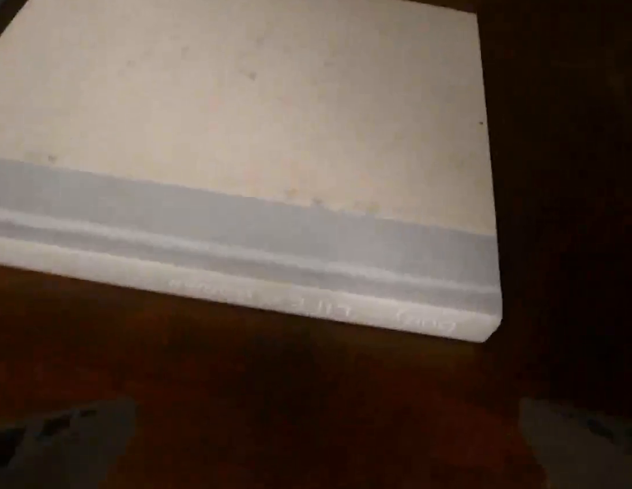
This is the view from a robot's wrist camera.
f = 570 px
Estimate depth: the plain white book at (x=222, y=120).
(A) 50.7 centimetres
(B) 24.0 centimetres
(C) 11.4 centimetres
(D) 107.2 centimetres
(B)
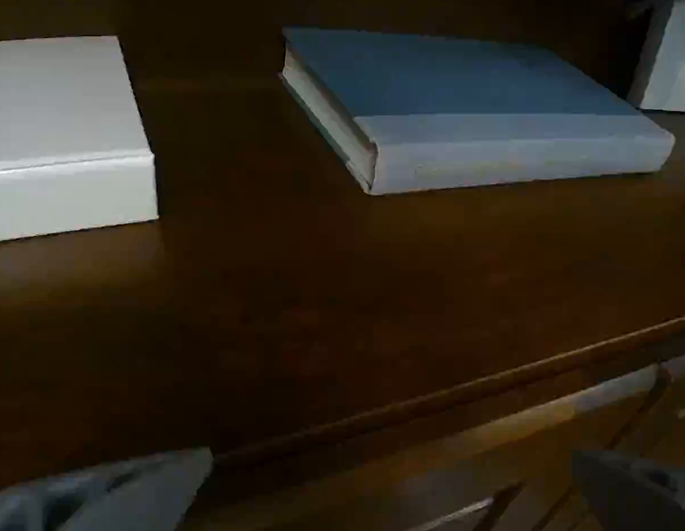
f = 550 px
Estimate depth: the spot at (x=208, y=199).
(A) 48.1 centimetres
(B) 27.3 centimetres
(B)
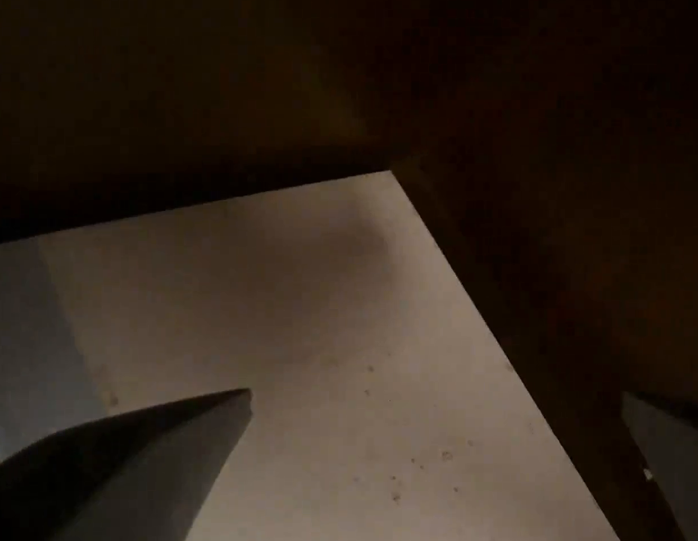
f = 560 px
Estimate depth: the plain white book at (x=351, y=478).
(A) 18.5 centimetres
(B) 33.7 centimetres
(A)
